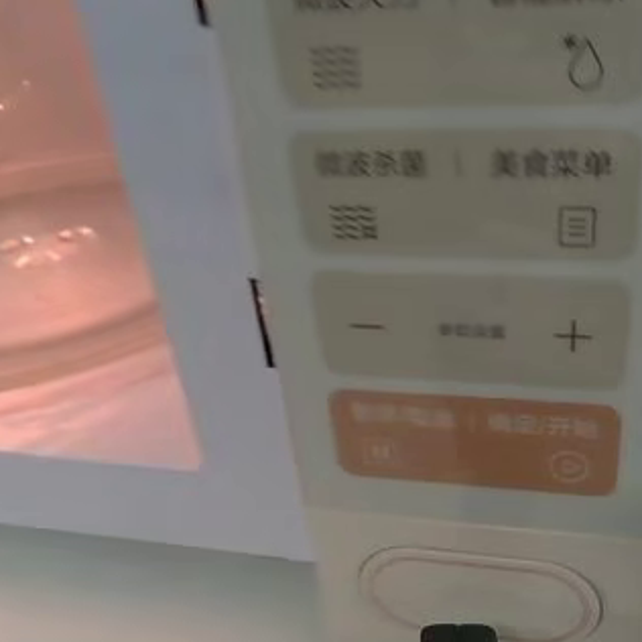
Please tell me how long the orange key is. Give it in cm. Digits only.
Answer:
5.8
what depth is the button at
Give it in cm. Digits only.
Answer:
18.7
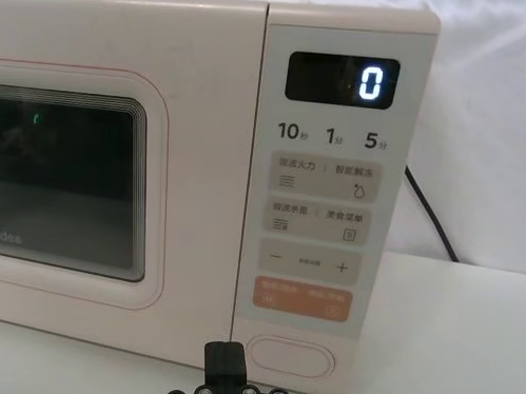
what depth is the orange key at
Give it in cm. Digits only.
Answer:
25.6
